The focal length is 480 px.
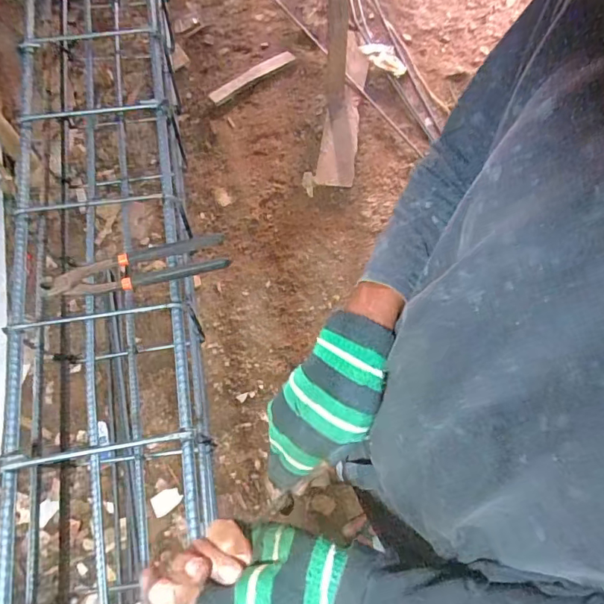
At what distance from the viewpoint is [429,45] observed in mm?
1865

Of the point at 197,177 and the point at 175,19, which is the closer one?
the point at 197,177

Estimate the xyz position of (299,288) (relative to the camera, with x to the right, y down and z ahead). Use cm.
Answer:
(-0.8, -4.4, 151.7)

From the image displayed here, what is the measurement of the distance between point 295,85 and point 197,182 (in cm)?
54.6

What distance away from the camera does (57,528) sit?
4.310ft

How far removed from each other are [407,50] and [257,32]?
612 millimetres

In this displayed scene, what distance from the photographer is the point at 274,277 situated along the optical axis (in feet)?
5.010

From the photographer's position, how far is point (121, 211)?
1657 millimetres

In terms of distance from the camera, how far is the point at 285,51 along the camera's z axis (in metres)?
1.894

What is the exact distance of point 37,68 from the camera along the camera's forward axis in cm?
171.3

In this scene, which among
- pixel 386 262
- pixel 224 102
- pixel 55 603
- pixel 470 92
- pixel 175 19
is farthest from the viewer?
pixel 175 19

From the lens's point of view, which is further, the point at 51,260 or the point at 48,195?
the point at 48,195

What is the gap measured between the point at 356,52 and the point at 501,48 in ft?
5.498

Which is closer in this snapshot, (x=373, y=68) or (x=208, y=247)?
(x=208, y=247)

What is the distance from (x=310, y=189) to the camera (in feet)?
5.372

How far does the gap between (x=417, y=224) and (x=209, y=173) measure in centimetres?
137.7

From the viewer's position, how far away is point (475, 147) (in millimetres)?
406

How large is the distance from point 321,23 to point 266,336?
1332mm

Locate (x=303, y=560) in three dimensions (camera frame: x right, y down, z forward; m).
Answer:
(0.001, 0.188, 0.348)

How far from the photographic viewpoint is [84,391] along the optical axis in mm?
1406

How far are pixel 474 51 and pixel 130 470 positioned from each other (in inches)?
74.87

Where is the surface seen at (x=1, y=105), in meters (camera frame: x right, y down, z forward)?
(-1.113, -0.727, 1.764)

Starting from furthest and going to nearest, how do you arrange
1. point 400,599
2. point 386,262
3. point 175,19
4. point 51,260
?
point 175,19, point 51,260, point 386,262, point 400,599
